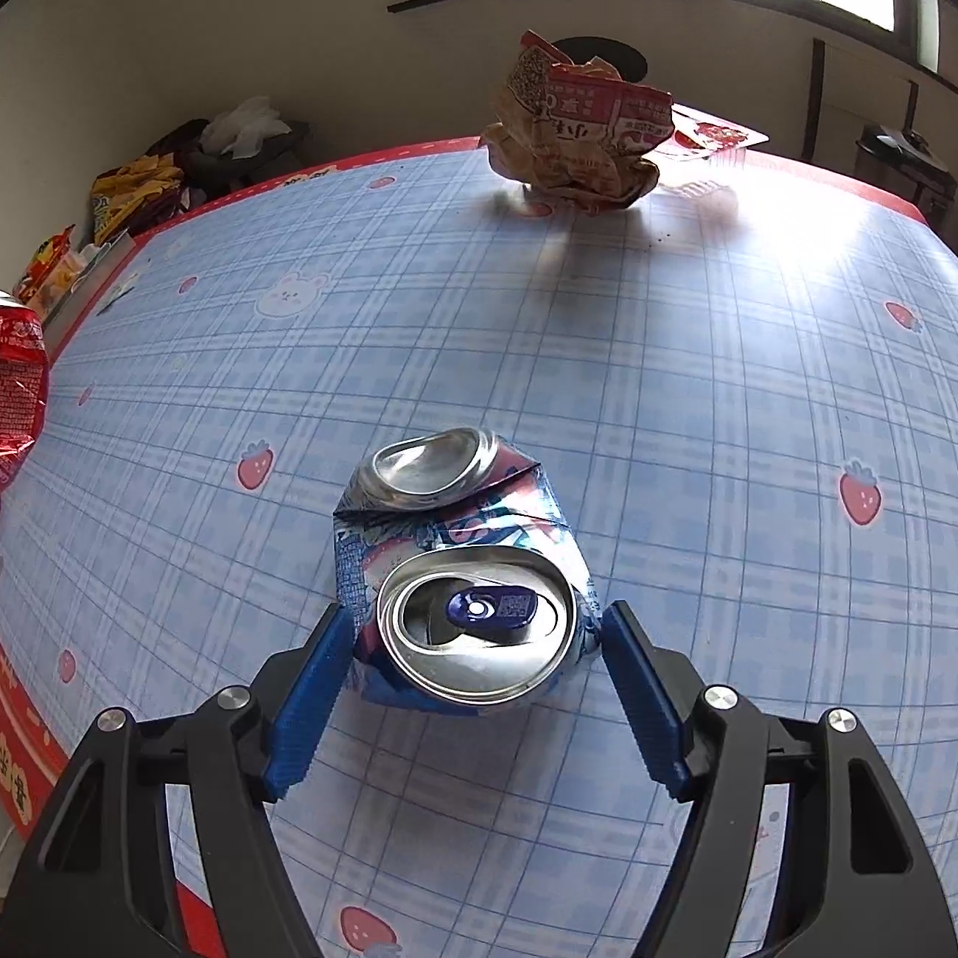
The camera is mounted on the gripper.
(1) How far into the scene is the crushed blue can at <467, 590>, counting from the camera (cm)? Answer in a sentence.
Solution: The crushed blue can at <467, 590> sits 11.2 centimeters from the camera.
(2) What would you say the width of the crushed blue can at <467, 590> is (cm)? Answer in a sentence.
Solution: The crushed blue can at <467, 590> is roughly 7.6 centimeters across.
